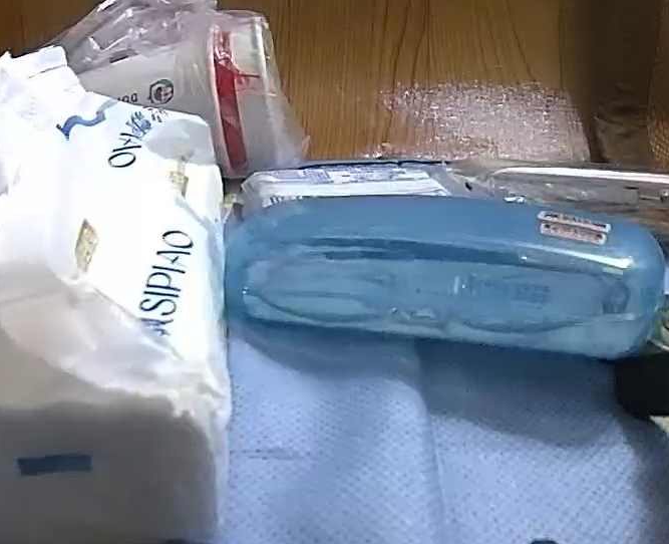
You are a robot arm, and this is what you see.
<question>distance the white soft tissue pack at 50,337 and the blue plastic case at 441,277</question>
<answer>Close to 122mm.</answer>
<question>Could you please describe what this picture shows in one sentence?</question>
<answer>A translucent blue case with a pair of glasses inside lies beside a white soft pack with blue lettering, with a dimpled light blue material in front and a wood-grain surface behind.</answer>
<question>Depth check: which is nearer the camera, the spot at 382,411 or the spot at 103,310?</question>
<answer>The spot at 103,310 is nearer.</answer>
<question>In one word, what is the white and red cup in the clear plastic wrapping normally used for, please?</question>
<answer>Drinking</answer>
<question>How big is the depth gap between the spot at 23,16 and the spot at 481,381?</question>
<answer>The spot at 23,16 is farther by 219mm.</answer>
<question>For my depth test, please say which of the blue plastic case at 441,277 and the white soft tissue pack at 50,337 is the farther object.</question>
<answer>The blue plastic case, by depth.</answer>
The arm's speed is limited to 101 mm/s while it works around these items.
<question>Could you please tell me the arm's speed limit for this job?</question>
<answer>The arm's speed limit is 101 mm/s.</answer>
